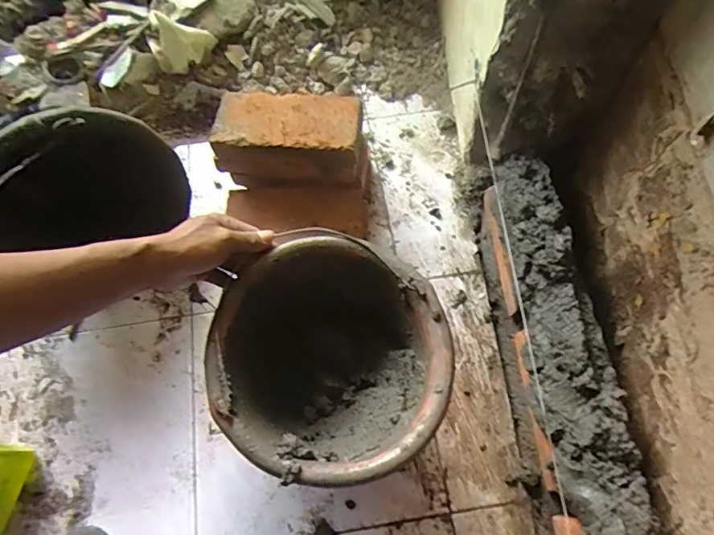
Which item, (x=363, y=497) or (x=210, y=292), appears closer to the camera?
(x=363, y=497)

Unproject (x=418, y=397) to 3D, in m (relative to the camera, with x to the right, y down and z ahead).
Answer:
(0.065, 0.137, 0.527)

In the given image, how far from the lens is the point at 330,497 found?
1.975ft

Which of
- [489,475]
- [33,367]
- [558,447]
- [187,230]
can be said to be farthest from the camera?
[33,367]

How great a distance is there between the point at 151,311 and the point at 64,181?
0.213m

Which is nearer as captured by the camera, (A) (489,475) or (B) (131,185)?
(A) (489,475)

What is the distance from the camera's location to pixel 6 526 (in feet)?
1.931

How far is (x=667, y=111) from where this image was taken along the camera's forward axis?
49.3 cm

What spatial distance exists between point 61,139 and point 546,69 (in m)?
0.588

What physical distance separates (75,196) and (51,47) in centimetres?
27.7

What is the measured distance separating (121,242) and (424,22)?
2.275 ft

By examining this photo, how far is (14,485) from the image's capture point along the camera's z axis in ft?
1.908

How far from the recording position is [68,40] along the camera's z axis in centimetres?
79.5

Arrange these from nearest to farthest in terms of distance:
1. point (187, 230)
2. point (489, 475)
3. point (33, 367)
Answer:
1. point (187, 230)
2. point (489, 475)
3. point (33, 367)

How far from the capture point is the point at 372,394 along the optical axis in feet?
1.906

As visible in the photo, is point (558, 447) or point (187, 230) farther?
point (558, 447)

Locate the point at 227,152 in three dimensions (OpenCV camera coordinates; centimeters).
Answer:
(-16.9, -15.1, 65.2)

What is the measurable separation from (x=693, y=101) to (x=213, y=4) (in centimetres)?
74.8

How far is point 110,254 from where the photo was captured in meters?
0.451

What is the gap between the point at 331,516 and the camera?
1.951 ft

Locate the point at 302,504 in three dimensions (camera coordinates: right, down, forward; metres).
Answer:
(-0.065, 0.284, 0.598)

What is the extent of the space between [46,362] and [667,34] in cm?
83.0

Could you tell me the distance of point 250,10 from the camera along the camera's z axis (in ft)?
2.934
